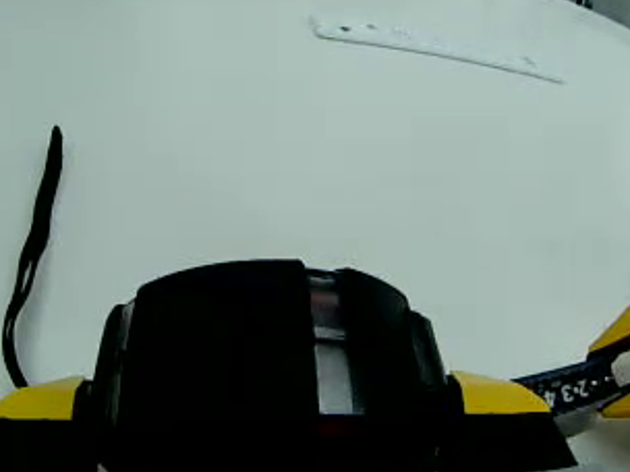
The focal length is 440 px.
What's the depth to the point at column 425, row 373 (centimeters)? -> 9.1 cm from the camera.
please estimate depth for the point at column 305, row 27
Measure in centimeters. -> About 37.5 cm.
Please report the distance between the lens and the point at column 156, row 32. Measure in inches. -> Around 12.6 in.
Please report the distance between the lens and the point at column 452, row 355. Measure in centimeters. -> Roughly 17.8 cm from the viewpoint.
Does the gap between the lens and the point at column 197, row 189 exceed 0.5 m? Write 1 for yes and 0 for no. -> 0
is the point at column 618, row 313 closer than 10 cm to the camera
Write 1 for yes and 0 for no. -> 0
